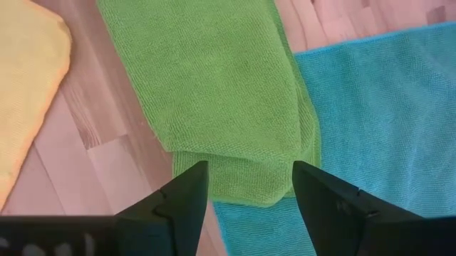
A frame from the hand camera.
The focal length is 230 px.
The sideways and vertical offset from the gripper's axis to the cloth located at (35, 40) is 7.5 in to the left and 2.3 in up.
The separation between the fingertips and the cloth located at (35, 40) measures 9.4 in.
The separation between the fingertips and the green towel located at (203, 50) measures 4.9 in.
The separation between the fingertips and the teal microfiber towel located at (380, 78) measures 7.4 in.
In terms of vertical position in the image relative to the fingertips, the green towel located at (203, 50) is further up.
